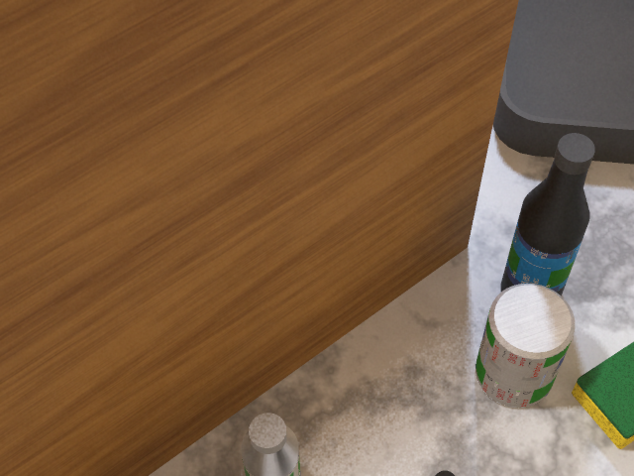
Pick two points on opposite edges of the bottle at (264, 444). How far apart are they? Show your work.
Real span ≈ 4.5 cm
Opposite edges: (242, 444), (297, 444)
Span in the image = 297 - 242 = 55 px
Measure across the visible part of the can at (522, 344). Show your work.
Real span ≈ 7.1 cm
Opposite edges: (484, 329), (562, 360)
Span in the image = √((562 - 484)² + (360 - 329)²) = 84 px
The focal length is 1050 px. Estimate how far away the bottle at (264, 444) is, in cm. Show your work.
Distance from the camera = focal length × real span / span in the image = 1050 × 4.5 / 55 = 85.9 cm
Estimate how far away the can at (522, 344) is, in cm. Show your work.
Distance from the camera = focal length × real span / span in the image = 1050 × 7.1 / 84 = 88.8 cm
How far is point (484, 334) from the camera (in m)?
0.938
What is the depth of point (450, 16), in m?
0.739
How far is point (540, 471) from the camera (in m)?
0.949
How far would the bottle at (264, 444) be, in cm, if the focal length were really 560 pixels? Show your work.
Distance from the camera = focal length × real span / span in the image = 560 × 4.5 / 55 = 45.8 cm
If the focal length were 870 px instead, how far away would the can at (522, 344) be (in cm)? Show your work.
Distance from the camera = focal length × real span / span in the image = 870 × 7.1 / 84 = 73.5 cm
